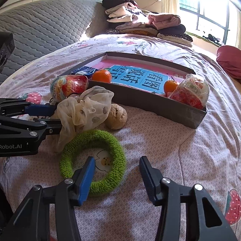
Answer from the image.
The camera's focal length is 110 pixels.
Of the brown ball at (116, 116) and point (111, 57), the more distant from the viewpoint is point (111, 57).
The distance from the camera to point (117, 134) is fifteen centimetres.
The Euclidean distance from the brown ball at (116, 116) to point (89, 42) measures seventy-six centimetres.
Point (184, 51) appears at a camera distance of fifty-two centimetres.
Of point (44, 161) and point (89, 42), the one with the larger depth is point (89, 42).
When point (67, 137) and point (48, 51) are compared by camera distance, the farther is point (48, 51).
